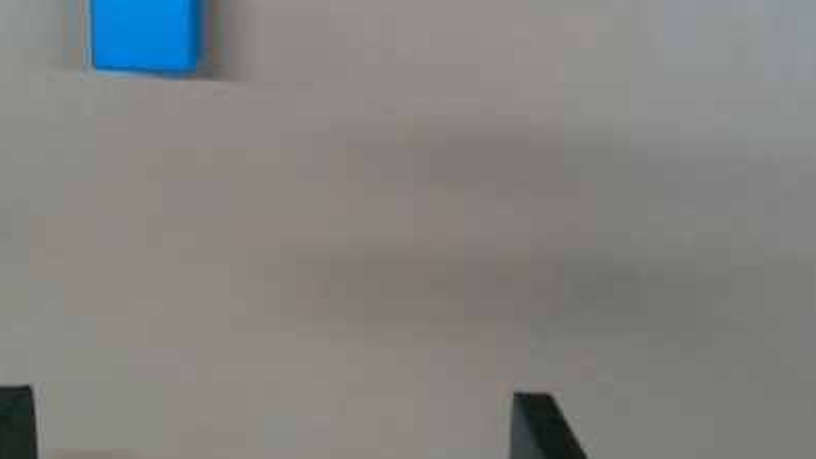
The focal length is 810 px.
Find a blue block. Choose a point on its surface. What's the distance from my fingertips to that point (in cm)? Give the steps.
Where the fingertips would meet: at (281, 411), depth ≈ 16.4 cm
Blue block: at (147, 11), depth ≈ 38.8 cm
Forward = object depth − fingertip depth = 38.8 − 16.4 = 22.4 cm
Right of the fingertips ≈ -7.9 cm
Down from the fingertips ≈ -11.1 cm
Straight-line distance = √(forward² + right² + down²) = √(22.4² + (-7.9)² + (-11.1)²) = 26.2 cm
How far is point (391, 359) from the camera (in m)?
0.48
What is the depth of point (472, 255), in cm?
47.4
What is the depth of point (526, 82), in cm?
45.5
